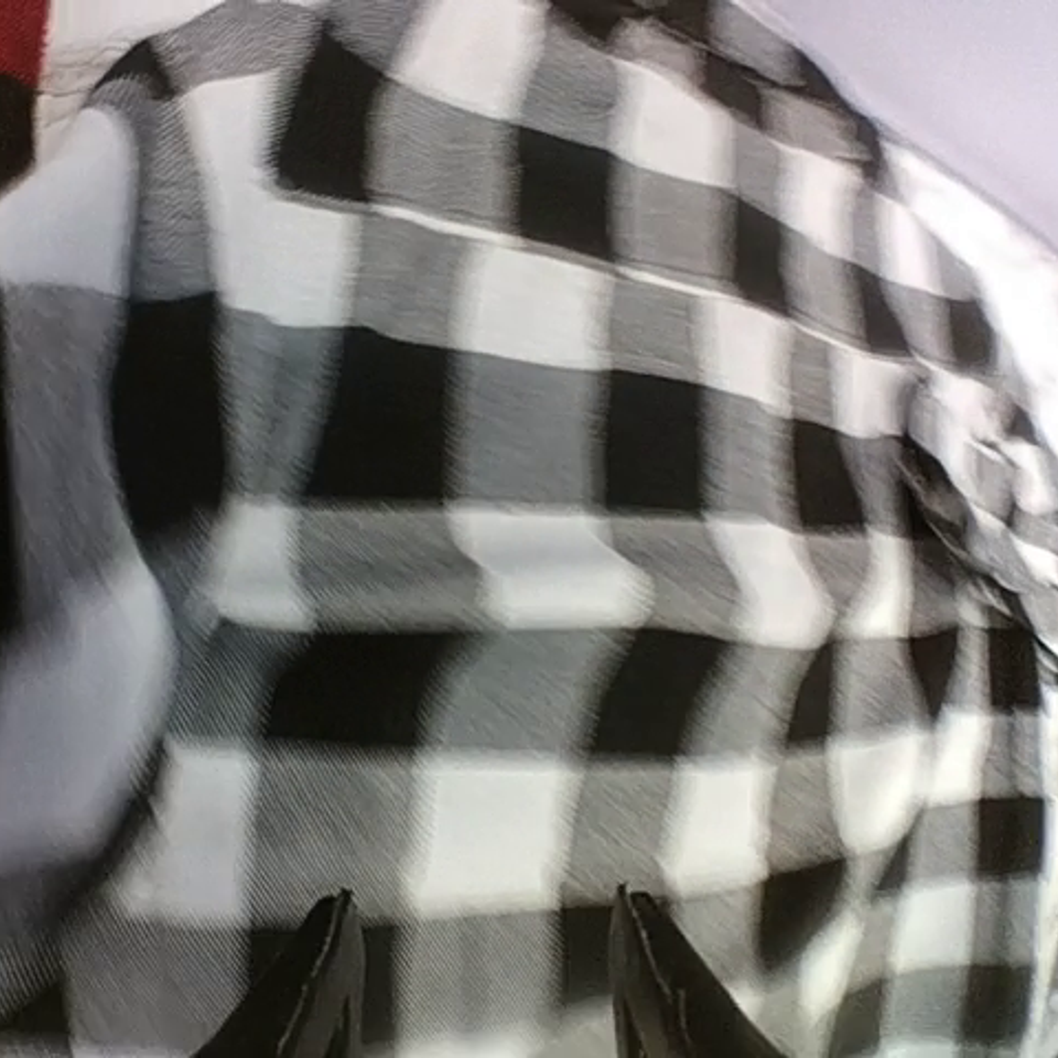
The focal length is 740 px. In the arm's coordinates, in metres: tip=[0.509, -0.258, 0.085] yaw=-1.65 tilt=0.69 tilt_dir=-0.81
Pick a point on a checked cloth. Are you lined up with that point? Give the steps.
Checked cloth: at (492, 380)
Spot straight below the gripper: (330, 803)
Error right in the picture ≈ 0.042 m
Error up in the picture ≈ 0.100 m
Picture right, in the arm's axes = (cos(yaw), sin(yaw)) = (cos(-1.65), sin(-1.65)) = (-0.079, -0.997)
Picture up, in the arm's axes = (-sin(yaw), cos(yaw)) = (0.997, -0.079)
Move = error right × picture right + error up × picture up = 0.042 × (-0.079, -0.997) + 0.100 × (0.997, -0.079) = (0.096, -0.050) m
Target = tip + move = (0.509, -0.258) + (0.096, -0.050) = (0.605, -0.308) m
Distance to move = √(0.096² + (-0.050)²) = 0.108 m
Lined up (within 0.02 m)? 0.108 ≥ 0.02, so no
